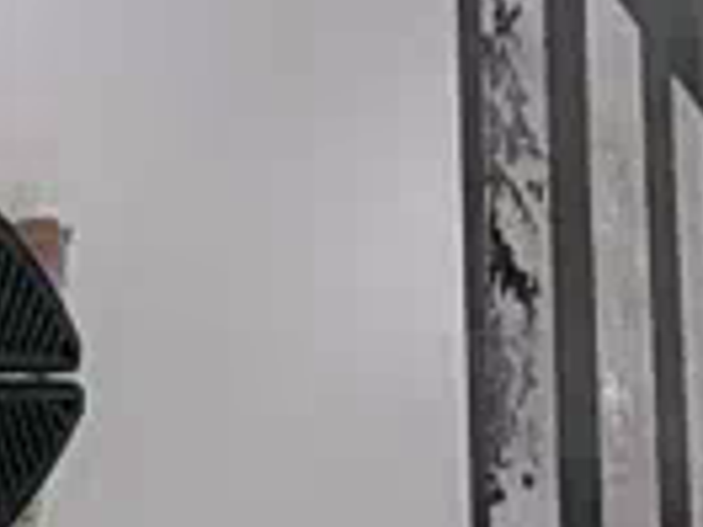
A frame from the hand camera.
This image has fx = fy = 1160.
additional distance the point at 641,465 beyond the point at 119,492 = 300 cm
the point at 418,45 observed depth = 62 cm
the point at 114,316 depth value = 39 cm
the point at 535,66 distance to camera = 296 cm
